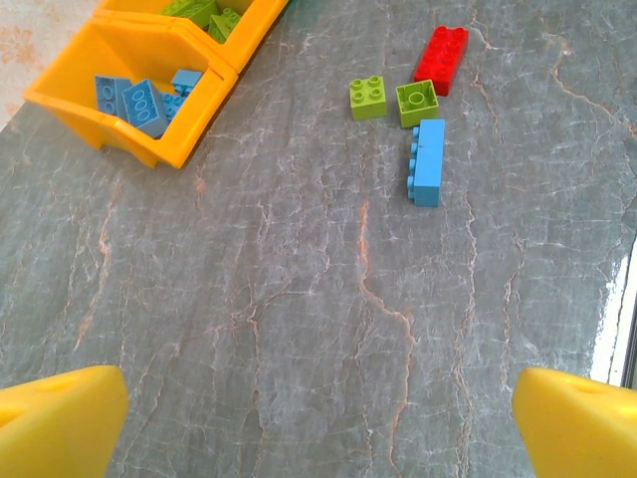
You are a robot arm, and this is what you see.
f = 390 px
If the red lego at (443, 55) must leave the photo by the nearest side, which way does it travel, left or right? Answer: Right
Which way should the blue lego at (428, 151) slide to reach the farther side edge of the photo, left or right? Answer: Left
